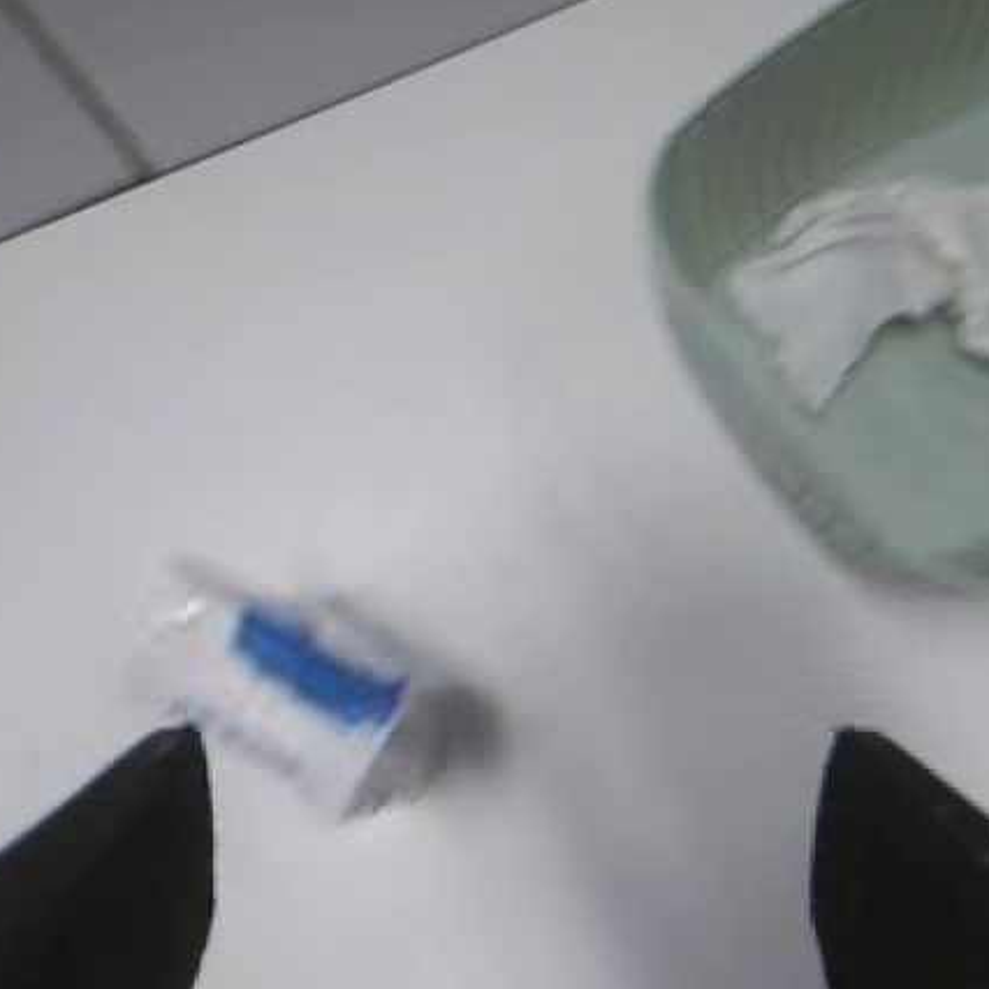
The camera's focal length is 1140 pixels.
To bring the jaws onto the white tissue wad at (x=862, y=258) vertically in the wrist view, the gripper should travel 1.7 cm up.
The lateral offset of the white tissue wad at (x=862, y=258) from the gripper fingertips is 12.1 cm to the right.
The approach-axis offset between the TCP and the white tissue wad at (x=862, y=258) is 28.7 cm.
